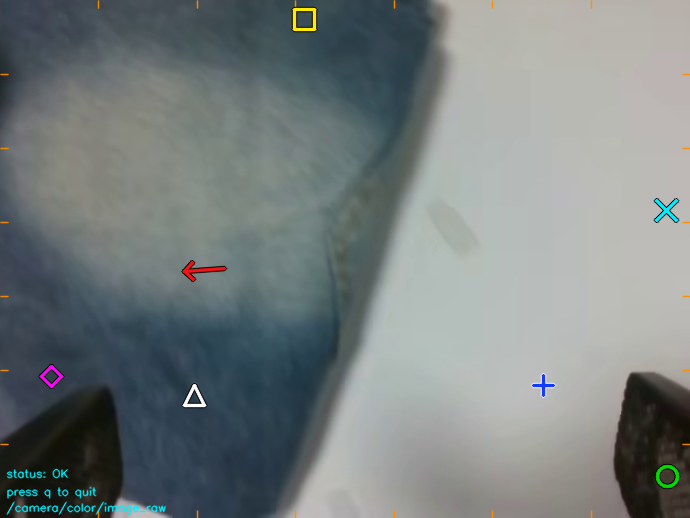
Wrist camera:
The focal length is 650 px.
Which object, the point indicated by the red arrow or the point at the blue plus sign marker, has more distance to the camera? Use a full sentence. When the point indicated by the red arrow and the point at the blue plus sign marker are compared by camera distance, the farther is the point at the blue plus sign marker.
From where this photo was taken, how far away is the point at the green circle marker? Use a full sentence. Measured from the camera, the point at the green circle marker is 4.2 inches away.
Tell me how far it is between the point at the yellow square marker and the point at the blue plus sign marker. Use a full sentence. distance from the point at the yellow square marker to the point at the blue plus sign marker is roughly 7.4 inches
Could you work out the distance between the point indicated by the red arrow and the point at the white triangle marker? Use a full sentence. Between the point indicated by the red arrow and the point at the white triangle marker, the distance is 1.9 inches.
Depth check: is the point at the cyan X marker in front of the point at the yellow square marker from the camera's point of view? no
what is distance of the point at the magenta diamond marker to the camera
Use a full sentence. From the lens, the point at the magenta diamond marker is about 10.0 inches away.
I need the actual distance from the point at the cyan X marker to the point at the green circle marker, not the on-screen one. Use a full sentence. A straight line from the point at the cyan X marker to the point at the green circle marker would be 8.6 inches long.
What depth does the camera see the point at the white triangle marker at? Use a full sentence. The camera is separated from the point at the white triangle marker by 10.2 inches.
